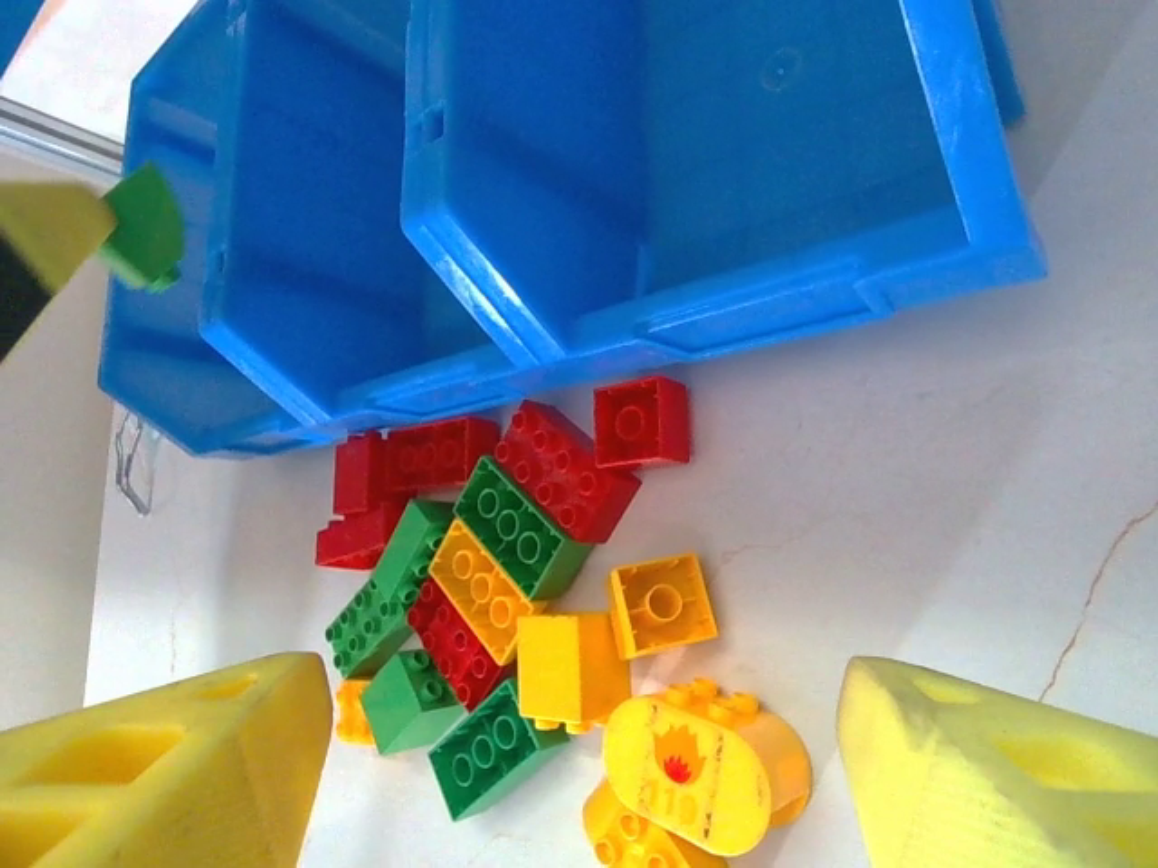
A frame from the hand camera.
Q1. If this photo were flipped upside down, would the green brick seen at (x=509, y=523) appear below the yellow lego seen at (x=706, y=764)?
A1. Yes

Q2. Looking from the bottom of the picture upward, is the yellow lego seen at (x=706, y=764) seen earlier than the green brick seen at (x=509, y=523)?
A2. Yes

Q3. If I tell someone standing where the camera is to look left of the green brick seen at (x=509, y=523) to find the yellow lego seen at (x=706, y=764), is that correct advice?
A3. No

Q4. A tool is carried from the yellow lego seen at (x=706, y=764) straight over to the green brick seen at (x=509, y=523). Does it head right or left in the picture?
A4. Left

